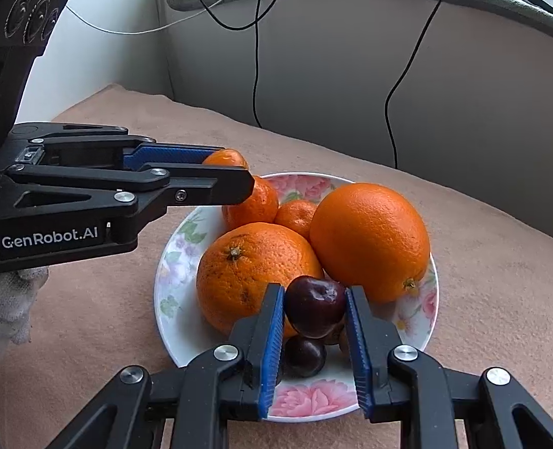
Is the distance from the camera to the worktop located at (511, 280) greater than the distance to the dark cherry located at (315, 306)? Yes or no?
Yes.
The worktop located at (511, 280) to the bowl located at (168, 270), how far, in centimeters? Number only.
26.0
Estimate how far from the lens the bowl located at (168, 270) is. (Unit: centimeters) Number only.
19.5
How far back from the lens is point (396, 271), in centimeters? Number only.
15.0
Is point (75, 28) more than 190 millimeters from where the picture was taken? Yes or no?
Yes.
